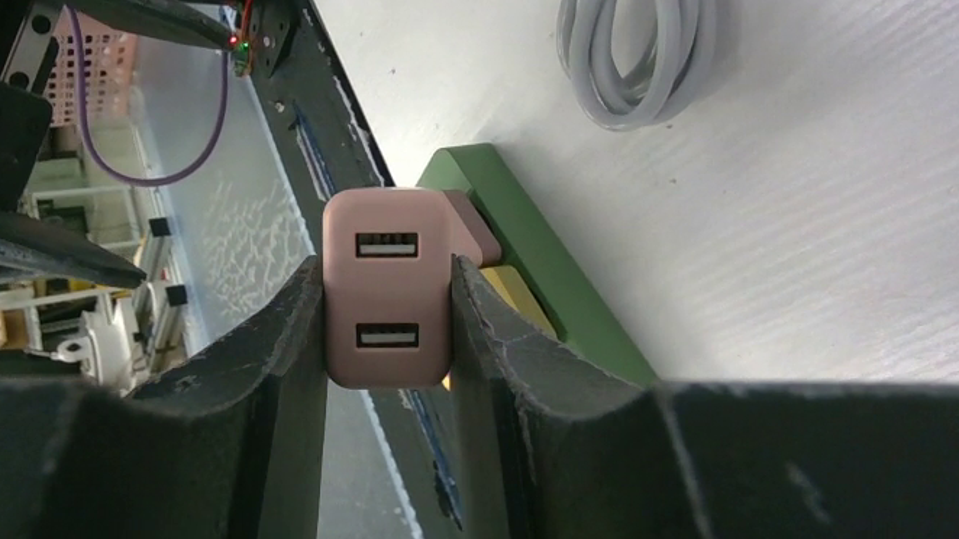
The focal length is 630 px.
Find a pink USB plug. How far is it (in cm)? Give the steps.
Position in the image: (387, 234)
Edges: (388, 189), (388, 387)
Apparent span = 387 − 189 = 198 px
Physical span ≈ 3.9 cm
Distance = focal length × physical span ÷ apparent span = 630 × 3.9 ÷ 198 = 12.4 cm
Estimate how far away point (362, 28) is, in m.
0.410
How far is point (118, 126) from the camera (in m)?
1.043
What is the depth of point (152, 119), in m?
0.898
